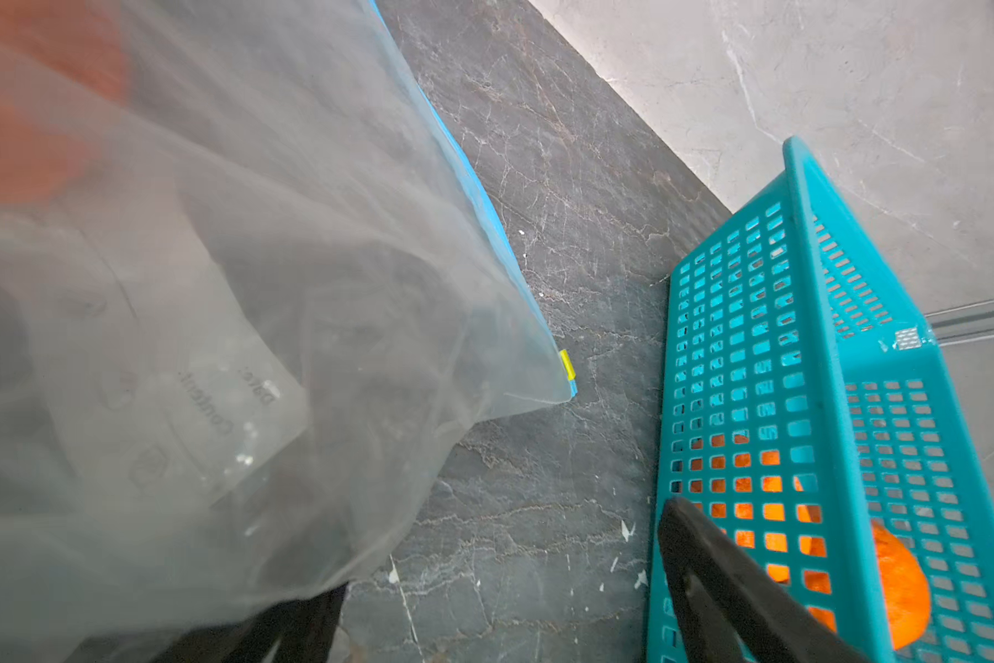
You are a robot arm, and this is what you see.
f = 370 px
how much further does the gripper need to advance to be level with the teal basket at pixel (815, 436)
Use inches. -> about 2 inches
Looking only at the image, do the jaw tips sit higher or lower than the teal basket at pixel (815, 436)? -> lower
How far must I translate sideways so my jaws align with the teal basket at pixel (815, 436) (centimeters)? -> right: 12 centimeters
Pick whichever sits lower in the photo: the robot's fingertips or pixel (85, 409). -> the robot's fingertips
